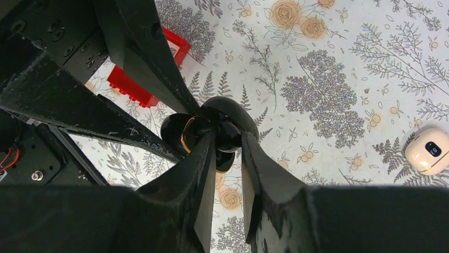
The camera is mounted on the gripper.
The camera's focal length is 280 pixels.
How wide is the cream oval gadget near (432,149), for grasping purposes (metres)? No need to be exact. 0.05 m
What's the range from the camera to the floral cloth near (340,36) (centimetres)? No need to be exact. 36 cm
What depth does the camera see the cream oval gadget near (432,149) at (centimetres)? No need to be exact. 32 cm
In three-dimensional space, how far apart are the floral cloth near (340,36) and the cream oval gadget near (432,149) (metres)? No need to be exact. 0.17 m
